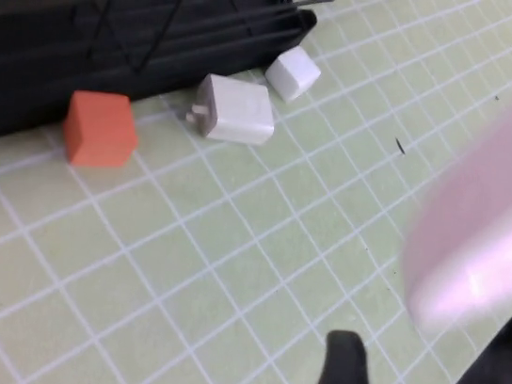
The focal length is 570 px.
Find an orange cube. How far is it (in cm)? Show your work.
Pixel: (100, 127)
Opposite edges: (100, 92), (100, 167)
Apparent span = 167 - 92 = 75 px
Physical span ≈ 5.0 cm
Depth = focal length · physical span / apparent span = 570 · 5.0 / 75 = 38.0 cm
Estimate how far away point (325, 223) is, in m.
0.488
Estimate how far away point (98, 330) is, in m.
0.354
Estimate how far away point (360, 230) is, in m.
0.508
